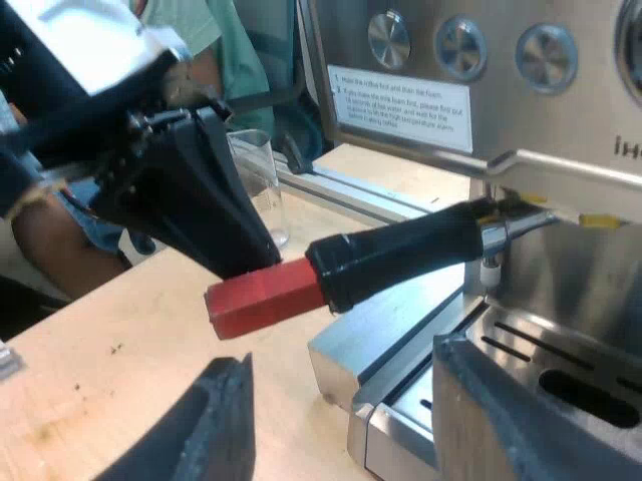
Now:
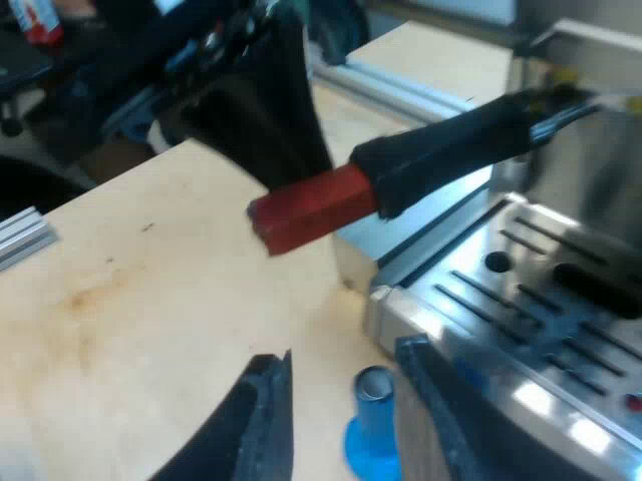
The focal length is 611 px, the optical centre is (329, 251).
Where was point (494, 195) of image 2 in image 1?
[470, 300]
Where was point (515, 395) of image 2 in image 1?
out of view
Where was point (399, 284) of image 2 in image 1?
[383, 401]
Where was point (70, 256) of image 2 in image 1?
[35, 384]
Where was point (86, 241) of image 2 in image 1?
[52, 367]
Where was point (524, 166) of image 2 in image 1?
[496, 271]
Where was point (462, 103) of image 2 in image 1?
[428, 205]
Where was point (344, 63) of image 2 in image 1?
[310, 170]
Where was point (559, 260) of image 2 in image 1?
[544, 366]
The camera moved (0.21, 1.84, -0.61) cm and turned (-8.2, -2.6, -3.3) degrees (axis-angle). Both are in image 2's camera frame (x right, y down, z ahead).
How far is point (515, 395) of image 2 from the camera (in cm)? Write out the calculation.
Same point in image 1: out of view, so can't triangulate
Depth ≈ 32.4 cm
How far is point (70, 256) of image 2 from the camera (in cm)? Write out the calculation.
Same point in image 1: (35, 384)
Lens distortion: small
With the camera's turn undone = (35, 384) rotated by (8.2, 2.6, 3.3) degrees = (69, 277)
Shift in y = 277 - 256 = 21 px
Pixels from centre = 277 - 251 = 26 px
Depth = (focal length * move down - pixels from centre * move ahead) / shift = (611 * 1.84 - 26 * (-0.61)) / 21 = (1124.24 - (-15.86)) / 21 = 1140.1 / 21 = 54.3 cm
